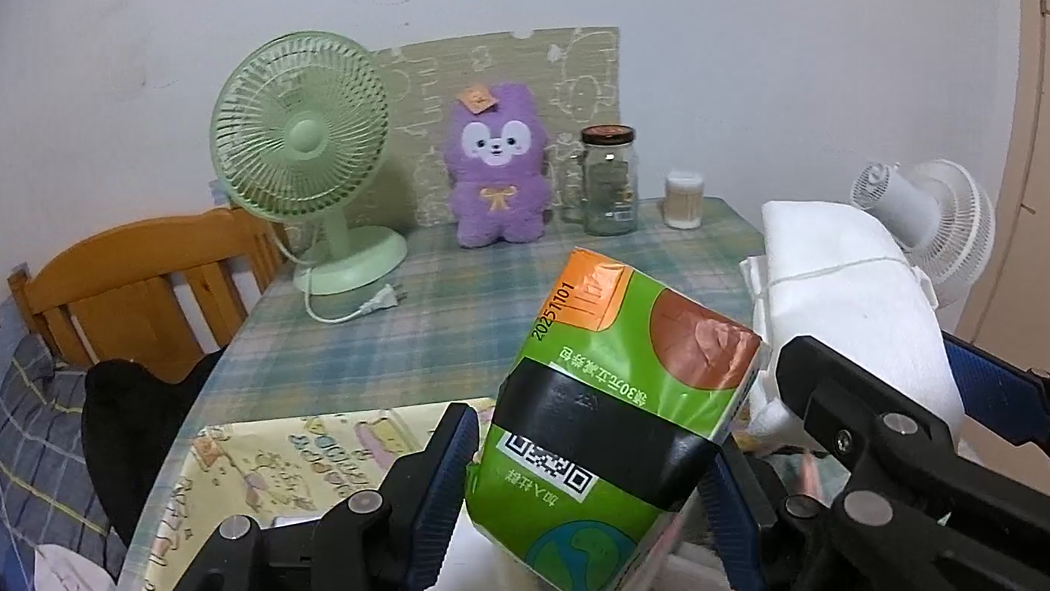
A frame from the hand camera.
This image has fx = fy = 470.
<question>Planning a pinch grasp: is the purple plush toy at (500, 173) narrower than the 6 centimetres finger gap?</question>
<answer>No</answer>
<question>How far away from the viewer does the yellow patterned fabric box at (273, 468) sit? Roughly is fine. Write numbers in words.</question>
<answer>Twenty-three centimetres</answer>
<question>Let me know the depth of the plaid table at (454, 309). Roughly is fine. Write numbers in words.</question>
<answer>Forty-nine centimetres</answer>
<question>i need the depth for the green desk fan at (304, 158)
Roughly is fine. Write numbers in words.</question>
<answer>Forty-one centimetres</answer>
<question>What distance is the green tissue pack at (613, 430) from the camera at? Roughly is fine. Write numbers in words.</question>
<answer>Ten centimetres</answer>
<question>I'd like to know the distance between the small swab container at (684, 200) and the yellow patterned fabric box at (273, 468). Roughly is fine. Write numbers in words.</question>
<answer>Fifty-seven centimetres</answer>
